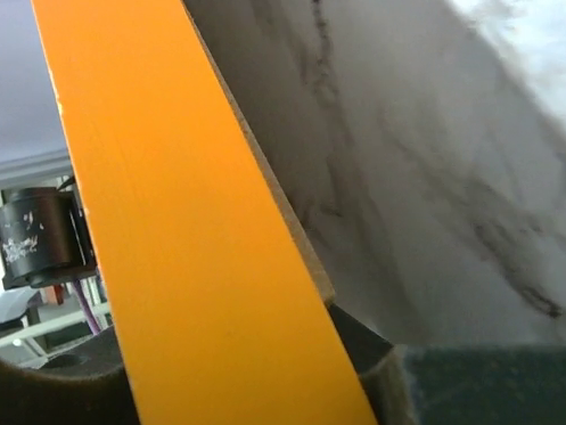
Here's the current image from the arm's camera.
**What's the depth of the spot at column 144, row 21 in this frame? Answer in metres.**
0.099

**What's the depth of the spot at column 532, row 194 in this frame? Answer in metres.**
0.078

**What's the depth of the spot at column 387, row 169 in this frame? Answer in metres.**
0.112

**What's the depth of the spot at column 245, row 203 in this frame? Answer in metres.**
0.085

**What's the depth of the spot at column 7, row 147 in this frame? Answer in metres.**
0.691

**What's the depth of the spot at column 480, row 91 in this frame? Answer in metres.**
0.082

